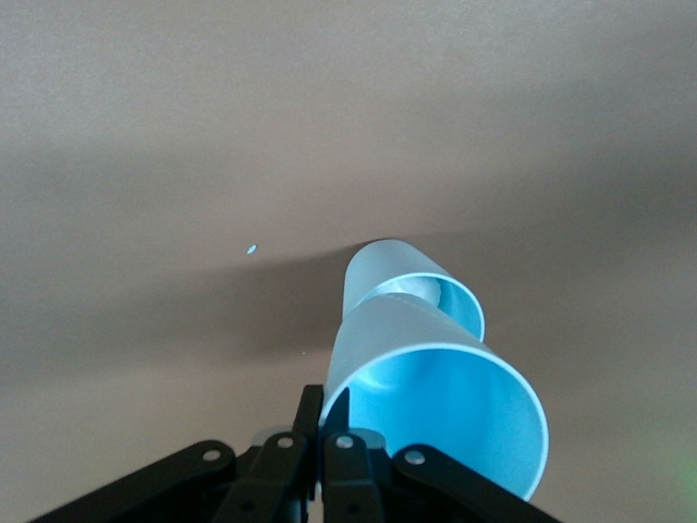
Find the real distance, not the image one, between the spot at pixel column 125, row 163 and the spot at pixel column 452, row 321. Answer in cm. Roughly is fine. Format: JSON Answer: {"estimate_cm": 21}
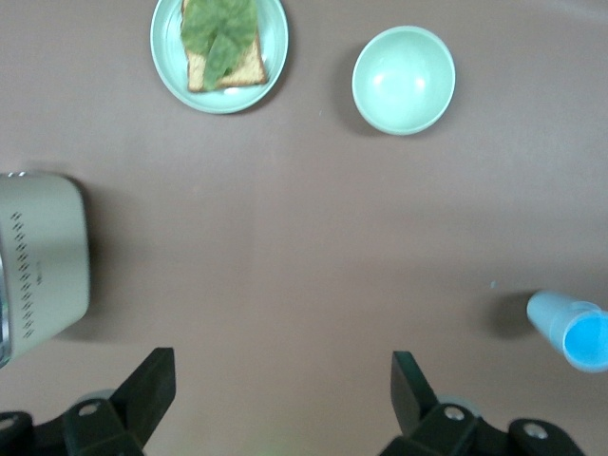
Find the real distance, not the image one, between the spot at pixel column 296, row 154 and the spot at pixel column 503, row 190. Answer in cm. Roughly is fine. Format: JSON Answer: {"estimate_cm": 32}
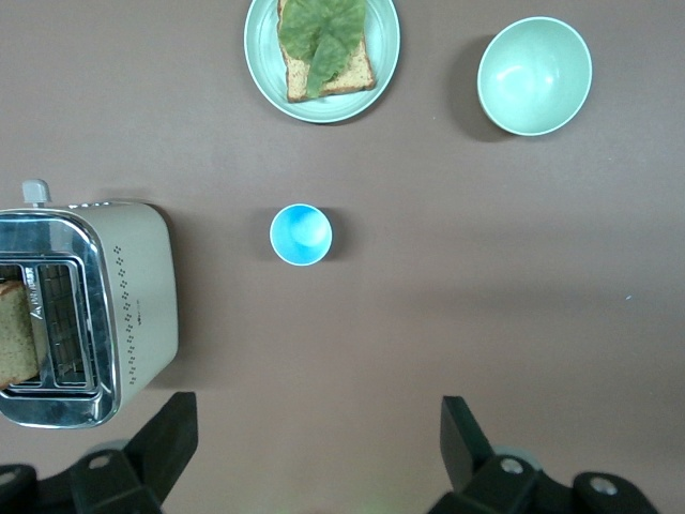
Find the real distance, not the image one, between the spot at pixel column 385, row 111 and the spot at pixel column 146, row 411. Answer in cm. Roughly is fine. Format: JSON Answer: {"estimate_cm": 59}
